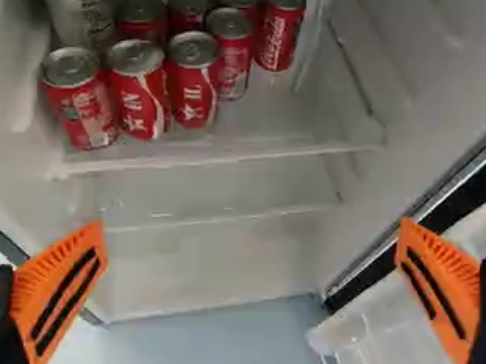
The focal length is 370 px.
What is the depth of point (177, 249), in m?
0.723
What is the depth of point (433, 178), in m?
0.389
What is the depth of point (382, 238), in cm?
51.3
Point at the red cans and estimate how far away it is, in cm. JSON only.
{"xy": [138, 89], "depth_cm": 36.9}
